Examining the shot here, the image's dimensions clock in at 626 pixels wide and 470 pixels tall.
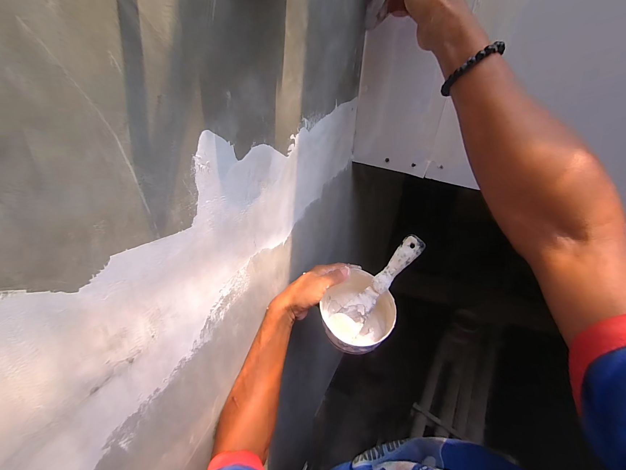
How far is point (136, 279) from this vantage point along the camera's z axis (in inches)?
7.89

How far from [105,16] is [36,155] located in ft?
0.25

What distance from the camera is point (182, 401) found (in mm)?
301

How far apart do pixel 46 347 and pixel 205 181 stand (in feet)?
0.48

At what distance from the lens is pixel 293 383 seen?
77.8cm

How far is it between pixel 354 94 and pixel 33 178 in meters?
0.45

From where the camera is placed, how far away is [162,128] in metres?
0.18

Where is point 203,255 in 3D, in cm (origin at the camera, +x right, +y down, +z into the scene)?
(-10.3, 1.9, 25.5)

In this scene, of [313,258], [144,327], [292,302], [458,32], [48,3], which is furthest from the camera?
[313,258]

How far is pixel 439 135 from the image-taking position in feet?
1.52

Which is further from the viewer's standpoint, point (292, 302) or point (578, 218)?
point (292, 302)

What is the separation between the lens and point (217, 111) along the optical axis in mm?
216

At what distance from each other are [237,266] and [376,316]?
271mm

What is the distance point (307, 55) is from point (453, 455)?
55.8 centimetres

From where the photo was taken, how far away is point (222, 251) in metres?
0.28

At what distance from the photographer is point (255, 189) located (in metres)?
0.30

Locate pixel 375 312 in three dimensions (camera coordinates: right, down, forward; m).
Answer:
(0.108, 0.133, 0.473)

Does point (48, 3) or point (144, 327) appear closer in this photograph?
point (48, 3)

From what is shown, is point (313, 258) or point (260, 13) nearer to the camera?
point (260, 13)

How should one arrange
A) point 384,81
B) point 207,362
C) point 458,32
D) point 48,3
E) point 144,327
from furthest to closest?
point 384,81 > point 207,362 > point 458,32 > point 144,327 > point 48,3

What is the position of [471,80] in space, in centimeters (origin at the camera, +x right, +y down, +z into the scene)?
(15.8, -15.3, 27.2)

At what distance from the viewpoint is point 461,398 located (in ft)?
6.66

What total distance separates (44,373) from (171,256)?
0.323 ft
